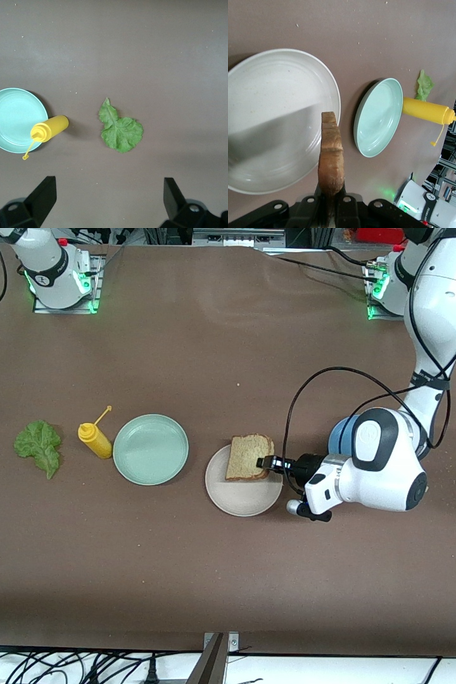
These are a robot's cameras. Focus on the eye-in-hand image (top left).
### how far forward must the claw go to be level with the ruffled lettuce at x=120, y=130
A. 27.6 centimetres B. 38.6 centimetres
B

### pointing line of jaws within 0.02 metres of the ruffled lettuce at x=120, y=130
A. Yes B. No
B

